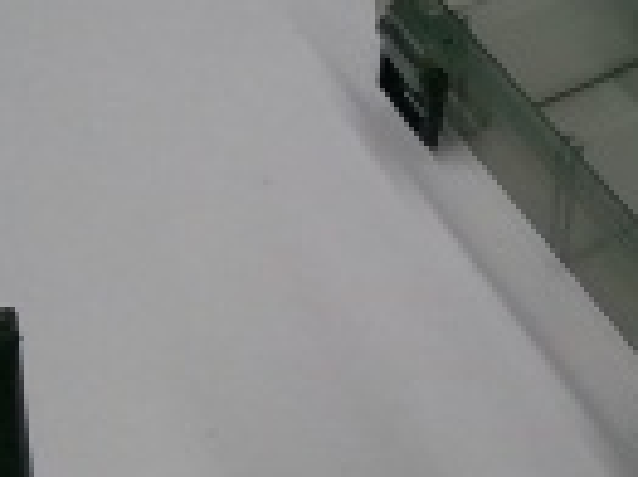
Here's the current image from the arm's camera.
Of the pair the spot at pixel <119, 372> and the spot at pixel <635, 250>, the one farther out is the spot at pixel <119, 372>.
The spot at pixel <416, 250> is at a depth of 26.2 centimeters.
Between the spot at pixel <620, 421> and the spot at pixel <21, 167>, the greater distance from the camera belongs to the spot at pixel <21, 167>.
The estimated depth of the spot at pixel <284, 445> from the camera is 23.3 centimeters.
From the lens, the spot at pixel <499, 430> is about 22.8 centimeters away.
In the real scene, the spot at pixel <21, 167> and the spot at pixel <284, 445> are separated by 11.5 centimeters, point to point.
